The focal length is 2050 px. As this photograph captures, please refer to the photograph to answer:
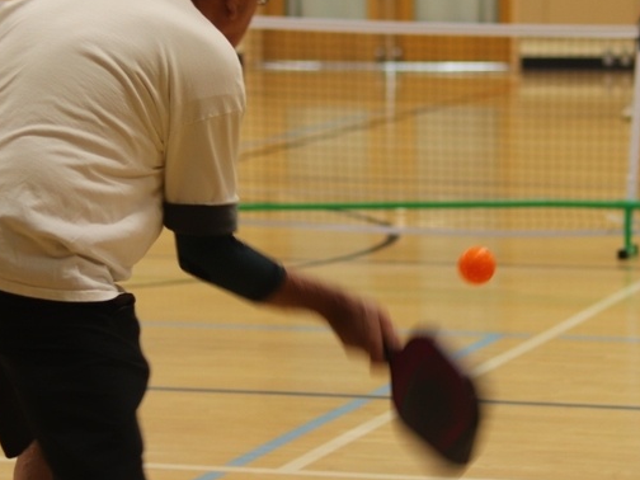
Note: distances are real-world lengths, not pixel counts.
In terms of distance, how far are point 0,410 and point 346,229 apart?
647cm

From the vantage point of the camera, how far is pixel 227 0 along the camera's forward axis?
3.38 metres

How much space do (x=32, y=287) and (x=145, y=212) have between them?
0.22 m

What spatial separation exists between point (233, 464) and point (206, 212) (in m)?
2.39

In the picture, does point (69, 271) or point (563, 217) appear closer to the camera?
point (69, 271)

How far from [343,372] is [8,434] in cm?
324

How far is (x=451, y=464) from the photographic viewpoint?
3.38 m

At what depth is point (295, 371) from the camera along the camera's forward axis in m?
6.82

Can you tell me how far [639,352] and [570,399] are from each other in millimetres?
821

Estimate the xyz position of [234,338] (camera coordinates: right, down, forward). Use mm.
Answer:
(-308, 353, 7419)

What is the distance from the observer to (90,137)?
318 cm

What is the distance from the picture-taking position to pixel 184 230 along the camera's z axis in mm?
3300

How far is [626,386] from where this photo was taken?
6.51m

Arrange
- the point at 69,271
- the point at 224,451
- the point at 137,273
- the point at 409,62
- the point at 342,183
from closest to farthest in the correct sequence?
the point at 69,271, the point at 224,451, the point at 137,273, the point at 342,183, the point at 409,62

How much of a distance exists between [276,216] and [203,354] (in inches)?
136

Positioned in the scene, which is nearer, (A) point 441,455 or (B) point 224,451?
(A) point 441,455

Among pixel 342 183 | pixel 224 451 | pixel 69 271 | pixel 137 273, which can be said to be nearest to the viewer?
pixel 69 271

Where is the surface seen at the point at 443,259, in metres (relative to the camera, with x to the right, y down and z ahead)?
(0.56, 0.09, 9.23)

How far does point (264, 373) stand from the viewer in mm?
6785

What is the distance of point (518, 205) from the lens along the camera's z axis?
9043 millimetres

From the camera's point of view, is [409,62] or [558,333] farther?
[409,62]

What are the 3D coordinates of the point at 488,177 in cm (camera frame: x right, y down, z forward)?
(99, -37, 1203)

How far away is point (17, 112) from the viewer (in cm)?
320
